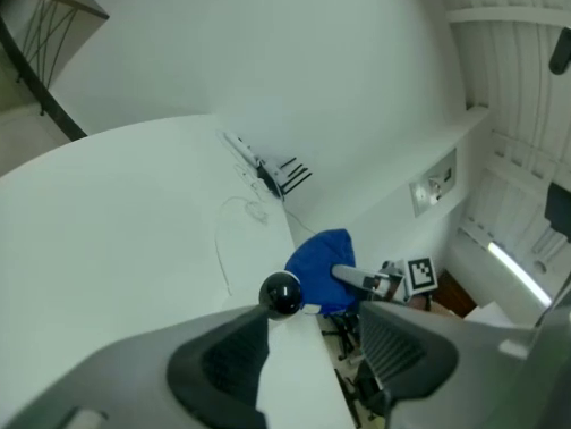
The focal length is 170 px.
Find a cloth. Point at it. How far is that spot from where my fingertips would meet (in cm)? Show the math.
Where the fingertips would meet: pixel (316, 299), depth: about 11.0 cm
Cloth: pixel (321, 270), depth: about 27.7 cm
Ahead = object depth - fingertip depth = 27.7 - 11.0 = 16.7 cm
Right of the fingertips: about 1.9 cm
Down from the fingertips: about 2.9 cm
Distance = sqrt(ahead^2 + right^2 + down^2) = sqrt(16.7^2 + 1.9^2 + 2.9^2) = 17.1 cm
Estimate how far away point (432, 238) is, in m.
2.21
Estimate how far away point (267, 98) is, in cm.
79.3
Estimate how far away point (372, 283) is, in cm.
26.2
